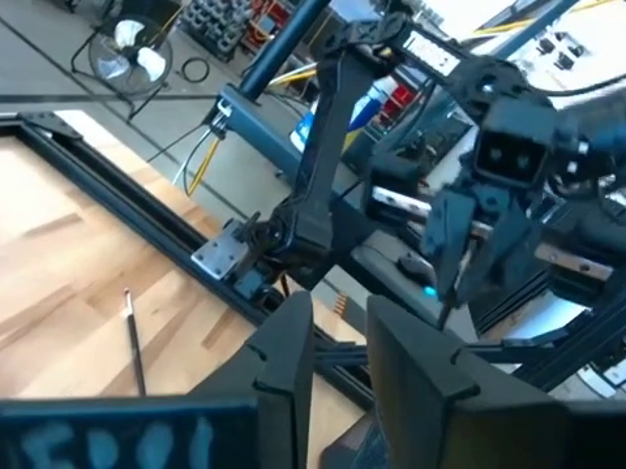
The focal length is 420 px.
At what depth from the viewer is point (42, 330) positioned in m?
0.364

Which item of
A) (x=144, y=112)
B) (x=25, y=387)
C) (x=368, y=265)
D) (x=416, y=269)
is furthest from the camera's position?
(x=144, y=112)

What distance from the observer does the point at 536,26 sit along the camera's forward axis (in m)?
0.681

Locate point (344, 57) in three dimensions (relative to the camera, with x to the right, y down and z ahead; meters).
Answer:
(0.041, -0.228, 0.546)

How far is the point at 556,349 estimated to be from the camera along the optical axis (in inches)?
19.87

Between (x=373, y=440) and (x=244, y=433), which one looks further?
(x=373, y=440)

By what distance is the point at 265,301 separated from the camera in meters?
0.594

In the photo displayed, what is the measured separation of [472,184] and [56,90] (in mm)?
2831

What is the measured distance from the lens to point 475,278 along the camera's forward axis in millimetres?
264

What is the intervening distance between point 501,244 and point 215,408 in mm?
271

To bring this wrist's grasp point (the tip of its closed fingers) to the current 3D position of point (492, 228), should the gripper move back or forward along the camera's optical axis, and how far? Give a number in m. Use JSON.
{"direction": "forward", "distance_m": 0.174}

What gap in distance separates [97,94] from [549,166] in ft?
10.080

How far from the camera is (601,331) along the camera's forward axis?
1.585ft

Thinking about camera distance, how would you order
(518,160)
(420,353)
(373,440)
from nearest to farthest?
(420,353) < (518,160) < (373,440)

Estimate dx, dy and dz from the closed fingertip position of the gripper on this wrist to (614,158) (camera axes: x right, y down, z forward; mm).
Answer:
(204, -74, 188)

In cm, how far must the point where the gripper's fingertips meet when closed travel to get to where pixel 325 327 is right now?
57.0

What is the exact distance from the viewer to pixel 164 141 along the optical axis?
290.2cm

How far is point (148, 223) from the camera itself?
558 millimetres

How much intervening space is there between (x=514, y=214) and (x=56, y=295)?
16.02 inches

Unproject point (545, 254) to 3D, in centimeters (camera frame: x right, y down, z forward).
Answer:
(15.8, 1.4, 28.8)

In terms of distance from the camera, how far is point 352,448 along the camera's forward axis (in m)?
0.462

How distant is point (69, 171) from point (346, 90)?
377mm

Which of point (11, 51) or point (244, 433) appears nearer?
point (244, 433)

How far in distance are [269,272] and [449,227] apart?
0.314 m

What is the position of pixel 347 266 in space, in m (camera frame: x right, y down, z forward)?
(0.071, 0.066, 0.877)

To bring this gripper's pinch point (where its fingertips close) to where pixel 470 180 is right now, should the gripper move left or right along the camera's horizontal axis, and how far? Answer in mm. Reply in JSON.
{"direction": "right", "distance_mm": 104}

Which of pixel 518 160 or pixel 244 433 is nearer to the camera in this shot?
pixel 244 433
